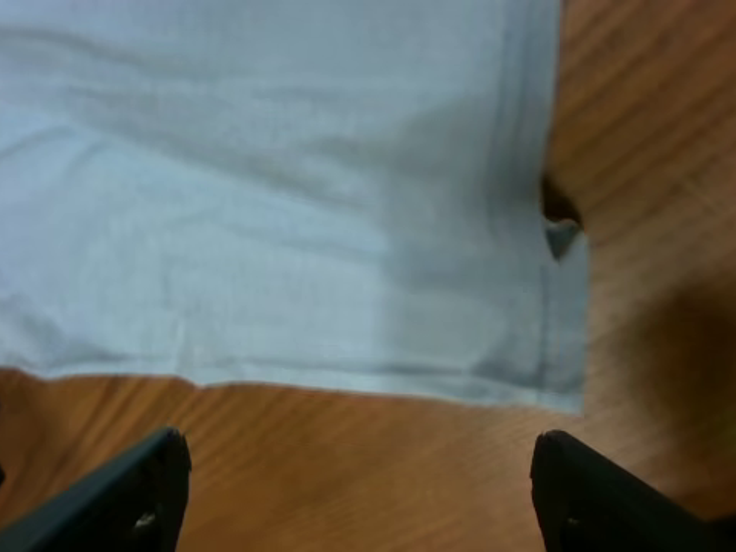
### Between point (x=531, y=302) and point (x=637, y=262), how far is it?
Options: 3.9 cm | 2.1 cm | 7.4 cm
3.9 cm

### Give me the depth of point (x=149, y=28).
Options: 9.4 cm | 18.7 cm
18.7 cm

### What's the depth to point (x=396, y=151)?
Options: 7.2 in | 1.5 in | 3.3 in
7.2 in

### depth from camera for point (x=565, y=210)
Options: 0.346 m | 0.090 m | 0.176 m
0.176 m

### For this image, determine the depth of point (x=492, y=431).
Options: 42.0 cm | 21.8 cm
21.8 cm

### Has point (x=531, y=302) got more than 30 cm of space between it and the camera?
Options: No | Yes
No

